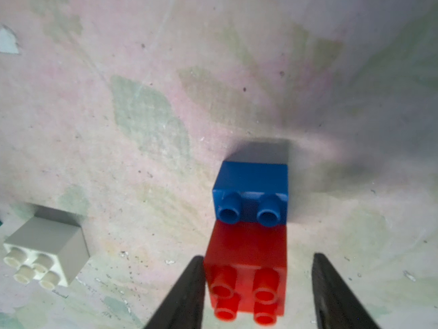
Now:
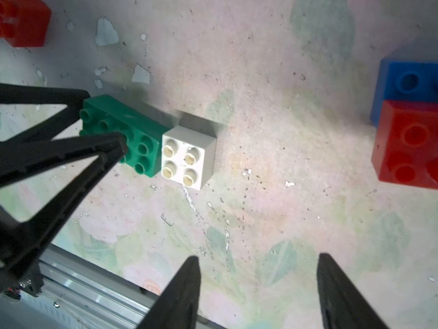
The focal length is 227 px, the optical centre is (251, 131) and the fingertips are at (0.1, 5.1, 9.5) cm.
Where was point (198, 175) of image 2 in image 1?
[59, 275]
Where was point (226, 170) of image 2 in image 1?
[103, 252]
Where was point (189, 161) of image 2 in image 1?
[44, 266]
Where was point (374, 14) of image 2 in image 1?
[203, 120]
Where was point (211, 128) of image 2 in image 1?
[71, 218]
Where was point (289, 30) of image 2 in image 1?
[118, 131]
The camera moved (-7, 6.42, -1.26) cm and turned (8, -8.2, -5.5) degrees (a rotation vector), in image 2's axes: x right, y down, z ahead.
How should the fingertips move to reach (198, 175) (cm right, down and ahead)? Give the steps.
Same point in image 1: (59, 275)
Lens distortion: small
Corrected for the turn = (59, 275) rotated by (-8, 8.2, 5.5) degrees = (81, 286)
Parallax in x = 81 − 198 = -117 px
Pixels from centre = 81 − 251 = -170 px
Depth = (focal length × move right − pixels from centre × move ahead) ÷ parallax = (227 × (-7) − (-170) × (-1.26)) ÷ (-117) = (-1589 − 214.2) ÷ (-117) = -1803.2 ÷ (-117) = 15.4 cm
Right of the camera ≈ -3.6 cm
Down from the camera ≈ 2.8 cm
From the fingertips = (right, down, depth) − fingertips = (-3.6, 2.8, 15.4) − (0.1, 5.1, 9.5) = (-3.7, -2.3, 5.9) cm
Between the fingers? no
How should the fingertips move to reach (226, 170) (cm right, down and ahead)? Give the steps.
Same point in image 1: (103, 252)
Lens distortion: small
Corrected for the turn = (103, 252) rotated by (-8, 8.2, 5.5) degrees = (124, 270)
Parallax in x = 124 − 226 = -102 px
Pixels from centre = 124 − 251 = -127 px
Depth = (focal length × move right − pixels from centre × move ahead) ÷ parallax = (227 × (-7) − (-127) × (-1.26)) ÷ (-102) = (-1589 − 160.02) ÷ (-102) = -1749.02 ÷ (-102) = 17.1 cm
Right of the camera ≈ -1.9 cm
Down from the camera ≈ 2.8 cm
From the fingertips = (right, down, depth) − fingertips = (-1.9, 2.8, 17.1) − (0.1, 5.1, 9.5) = (-2.0, -2.3, 7.6) cm
Between the fingers? no
